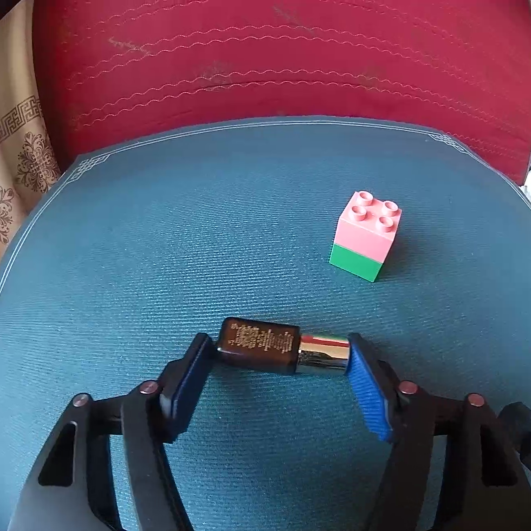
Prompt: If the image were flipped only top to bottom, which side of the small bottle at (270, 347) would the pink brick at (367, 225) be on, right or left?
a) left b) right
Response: b

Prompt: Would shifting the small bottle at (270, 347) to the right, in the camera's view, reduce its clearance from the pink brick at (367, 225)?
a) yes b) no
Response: a

